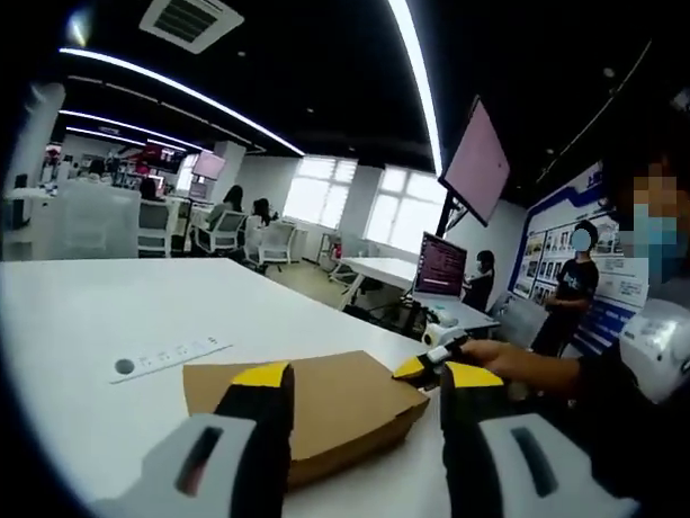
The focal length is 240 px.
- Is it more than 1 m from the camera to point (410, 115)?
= Yep.
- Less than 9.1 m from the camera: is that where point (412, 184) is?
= Yep.
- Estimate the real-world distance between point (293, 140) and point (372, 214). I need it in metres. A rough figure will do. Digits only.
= 2.6
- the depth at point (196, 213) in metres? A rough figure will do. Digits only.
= 2.9
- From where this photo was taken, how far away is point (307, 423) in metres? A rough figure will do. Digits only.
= 0.2
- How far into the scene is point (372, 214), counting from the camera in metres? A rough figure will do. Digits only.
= 5.3
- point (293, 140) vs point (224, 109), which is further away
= point (293, 140)
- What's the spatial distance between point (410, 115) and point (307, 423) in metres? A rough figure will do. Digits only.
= 3.9
